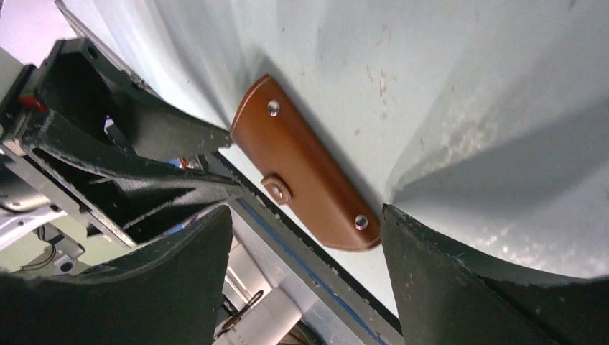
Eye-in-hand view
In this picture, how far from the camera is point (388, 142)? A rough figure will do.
5 inches.
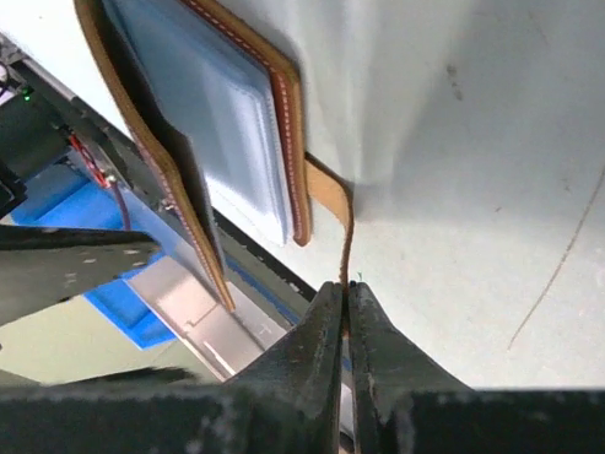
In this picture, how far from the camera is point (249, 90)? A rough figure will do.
5 inches.
